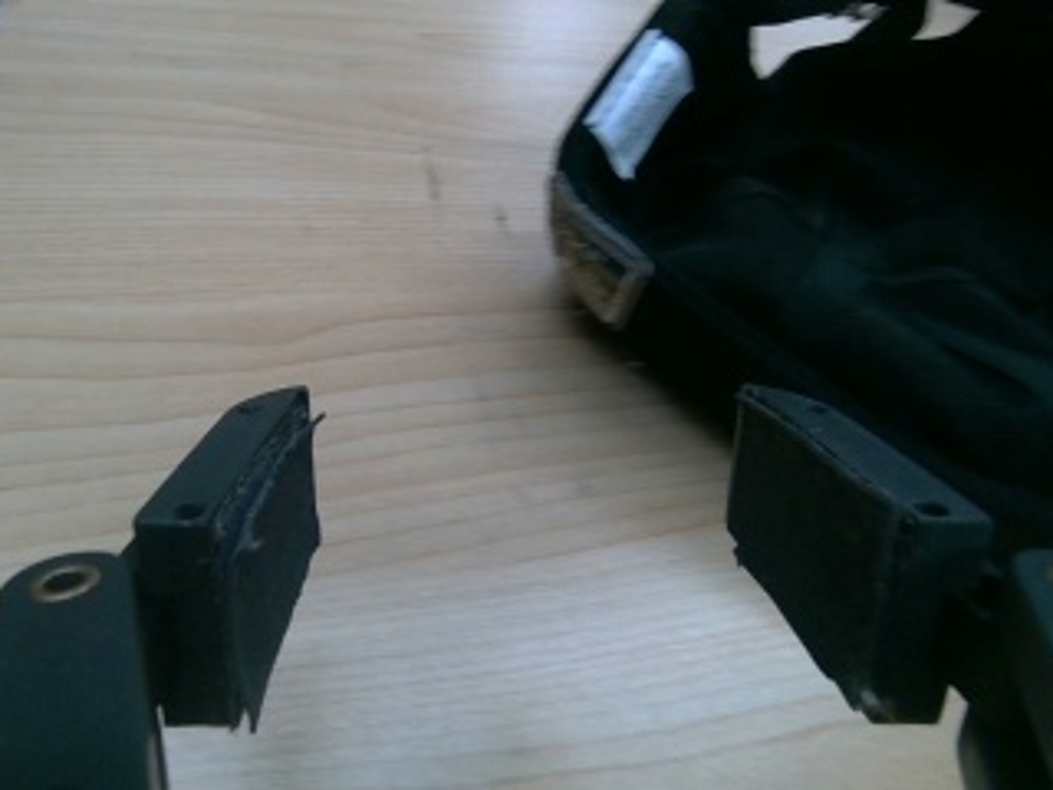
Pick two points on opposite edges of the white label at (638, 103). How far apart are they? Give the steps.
Actual size ~ 1.6 cm
Opposite edges: (611, 85), (666, 121)
Size in the image = sqrt((666 - 611)**2 + (121 - 85)**2) = 66 px
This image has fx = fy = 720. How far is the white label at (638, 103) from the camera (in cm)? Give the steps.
Depth = focal length * actual size / size in the image = 720 * 1.6 / 66 = 17.5 cm
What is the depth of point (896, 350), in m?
0.174
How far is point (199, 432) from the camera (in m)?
0.172
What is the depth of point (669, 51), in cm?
16.6
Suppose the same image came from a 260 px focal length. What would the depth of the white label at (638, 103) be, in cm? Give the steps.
Depth = focal length * actual size / size in the image = 260 * 1.6 / 66 = 6.3 cm
